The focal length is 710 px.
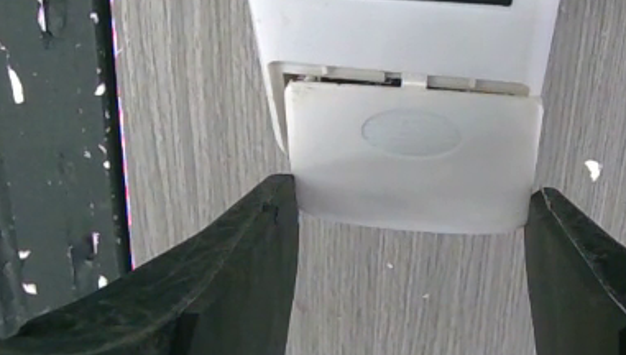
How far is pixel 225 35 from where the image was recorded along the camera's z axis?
0.875 ft

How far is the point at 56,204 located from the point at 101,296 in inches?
8.78

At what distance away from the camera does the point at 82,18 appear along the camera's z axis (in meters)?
0.265

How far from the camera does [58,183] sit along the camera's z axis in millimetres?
296

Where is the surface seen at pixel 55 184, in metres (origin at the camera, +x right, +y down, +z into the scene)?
(-0.098, 0.002, 0.296)

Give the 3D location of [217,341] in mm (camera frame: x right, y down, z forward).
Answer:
(-11, 19, 88)

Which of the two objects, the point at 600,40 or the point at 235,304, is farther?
the point at 600,40

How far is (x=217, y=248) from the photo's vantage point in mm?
103

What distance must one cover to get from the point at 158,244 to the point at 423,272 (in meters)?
0.112

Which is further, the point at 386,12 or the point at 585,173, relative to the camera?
the point at 585,173

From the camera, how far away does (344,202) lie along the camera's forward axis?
0.481 ft

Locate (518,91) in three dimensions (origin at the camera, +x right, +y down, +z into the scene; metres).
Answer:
(0.037, -0.016, 0.125)

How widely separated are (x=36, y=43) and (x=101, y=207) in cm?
7.0

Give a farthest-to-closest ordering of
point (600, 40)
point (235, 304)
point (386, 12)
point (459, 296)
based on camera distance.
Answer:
point (459, 296) → point (600, 40) → point (386, 12) → point (235, 304)

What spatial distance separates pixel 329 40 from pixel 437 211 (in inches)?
1.67

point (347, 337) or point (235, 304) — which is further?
point (347, 337)

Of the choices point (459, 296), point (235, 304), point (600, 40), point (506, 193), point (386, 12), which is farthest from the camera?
point (459, 296)

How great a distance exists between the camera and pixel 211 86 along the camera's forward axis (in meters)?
0.276

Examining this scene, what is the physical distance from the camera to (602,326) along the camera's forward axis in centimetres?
7.5

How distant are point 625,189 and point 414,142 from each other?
197 mm

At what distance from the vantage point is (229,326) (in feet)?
0.300

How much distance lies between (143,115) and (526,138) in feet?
0.606

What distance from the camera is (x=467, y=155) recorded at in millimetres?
134
